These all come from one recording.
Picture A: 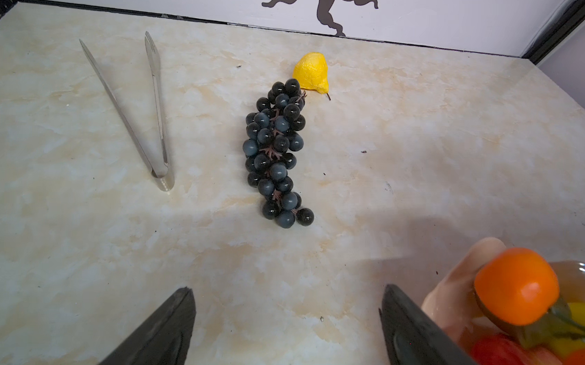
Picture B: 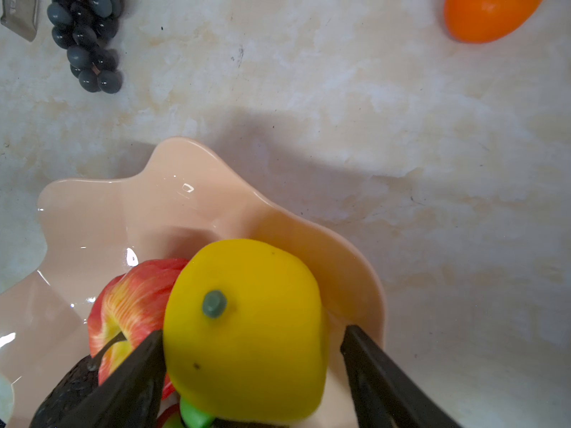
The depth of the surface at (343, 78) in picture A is 41.2cm.
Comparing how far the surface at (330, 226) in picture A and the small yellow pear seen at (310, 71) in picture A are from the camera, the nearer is the surface at (330, 226) in picture A.
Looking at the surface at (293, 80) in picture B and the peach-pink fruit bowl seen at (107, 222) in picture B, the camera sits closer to the peach-pink fruit bowl seen at (107, 222) in picture B.
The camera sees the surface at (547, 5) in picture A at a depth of 55.5cm.
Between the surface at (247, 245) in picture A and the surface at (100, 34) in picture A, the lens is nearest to the surface at (247, 245) in picture A.
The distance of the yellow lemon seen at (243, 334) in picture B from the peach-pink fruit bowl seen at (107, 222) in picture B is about 12.9cm.
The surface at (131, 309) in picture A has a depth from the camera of 19.4cm.
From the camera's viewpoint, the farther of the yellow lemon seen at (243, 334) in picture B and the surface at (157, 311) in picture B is the surface at (157, 311) in picture B.
